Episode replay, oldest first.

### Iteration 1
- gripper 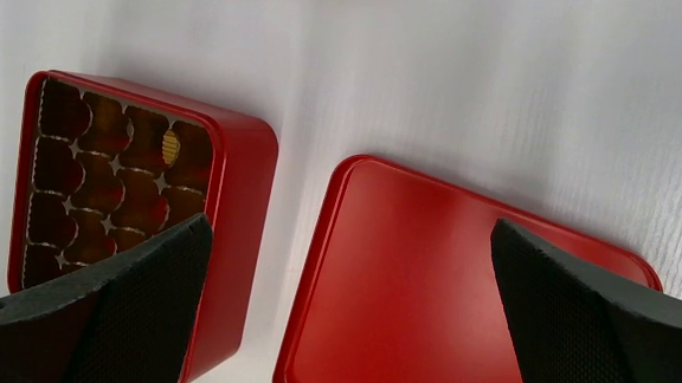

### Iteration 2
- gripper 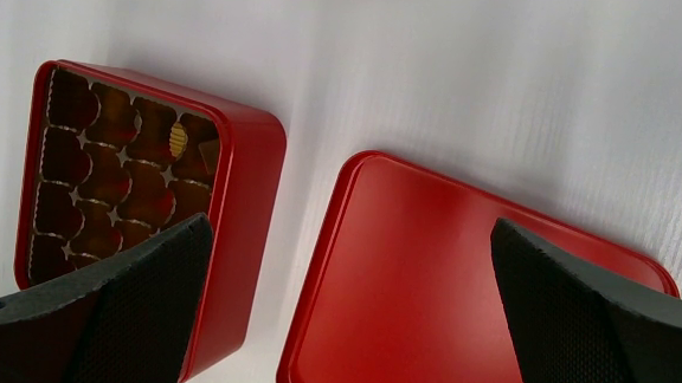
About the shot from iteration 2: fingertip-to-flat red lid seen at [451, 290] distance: 13.7 cm
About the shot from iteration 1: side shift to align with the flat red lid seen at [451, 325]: right 5.7 cm
